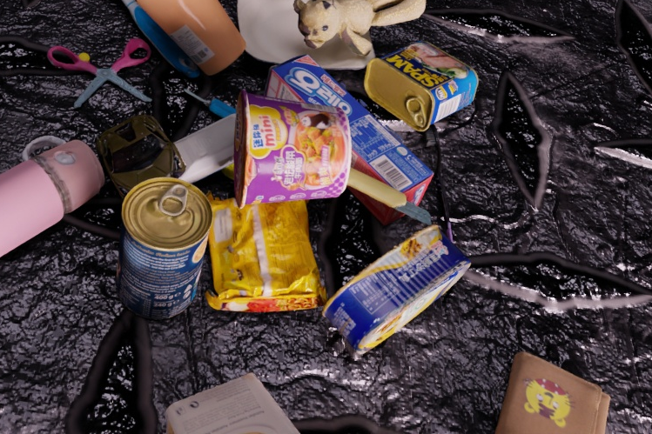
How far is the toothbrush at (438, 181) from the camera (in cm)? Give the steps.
Opposite edges: (429, 127), (452, 238)
Real size parallel to the image plane: about 12.1 cm
Size in the image = sqrt((452 - 429)^2 + (238 - 127)^2) = 113 px
Focal length: about 800 px
Depth = focal length * real size / size in the image = 800 * 12.1 / 113 = 85.7 cm
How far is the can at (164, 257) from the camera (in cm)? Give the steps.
Opposite edges: (169, 178), (159, 319)
Real size parallel to the image plane: about 12.3 cm
Size in the image = sqrt((169 - 159)^2 + (319 - 178)^2) = 141 px
Depth = focal length * real size / size in the image = 800 * 12.3 / 141 = 69.8 cm
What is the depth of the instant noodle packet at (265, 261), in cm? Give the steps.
Opposite edges: (205, 295), (326, 295)
Real size parallel to the image plane: about 11.4 cm
Size in the image = 326 - 205 = 121 px
Depth = focal length * real size / size in the image = 800 * 11.4 / 121 = 75.4 cm
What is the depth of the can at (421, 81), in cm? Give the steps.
Opposite edges: (374, 58), (455, 112)
Real size parallel to the image plane: about 11.2 cm
Size in the image = sqrt((455 - 374)^2 + (112 - 58)^2) = 97 px
Depth = focal length * real size / size in the image = 800 * 11.2 / 97 = 92.4 cm
